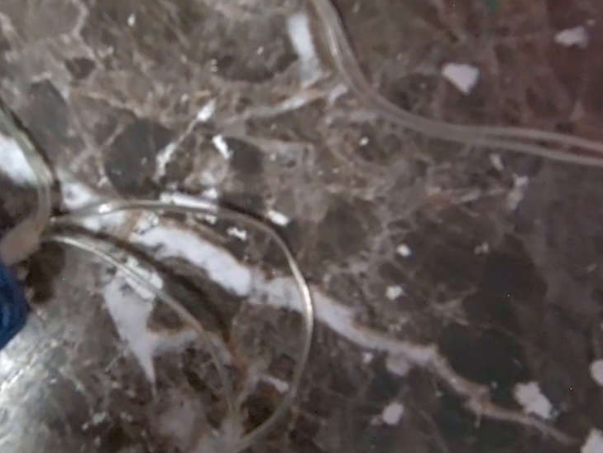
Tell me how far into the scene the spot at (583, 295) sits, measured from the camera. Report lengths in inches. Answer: 4.7 inches
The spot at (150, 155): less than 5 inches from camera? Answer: yes
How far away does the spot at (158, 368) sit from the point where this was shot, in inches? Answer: 4.0 inches
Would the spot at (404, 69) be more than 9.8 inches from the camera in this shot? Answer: no
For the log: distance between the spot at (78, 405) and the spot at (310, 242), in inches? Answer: 2.1 inches
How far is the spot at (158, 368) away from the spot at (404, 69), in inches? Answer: 2.7 inches
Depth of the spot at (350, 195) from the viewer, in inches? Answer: 4.2 inches
